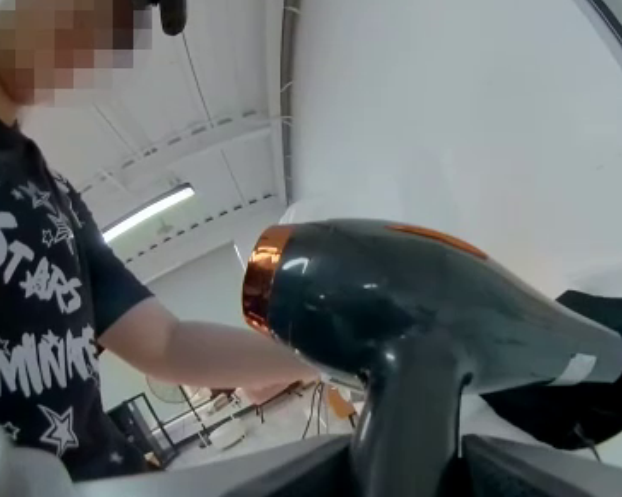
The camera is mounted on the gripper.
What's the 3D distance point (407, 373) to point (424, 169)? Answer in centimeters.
86.0 cm
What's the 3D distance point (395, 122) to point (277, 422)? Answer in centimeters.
326.7 cm
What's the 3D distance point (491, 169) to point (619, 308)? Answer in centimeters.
43.5 cm
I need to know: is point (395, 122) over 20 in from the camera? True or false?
True
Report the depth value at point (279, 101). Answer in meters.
2.202 m
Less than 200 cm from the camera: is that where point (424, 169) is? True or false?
True
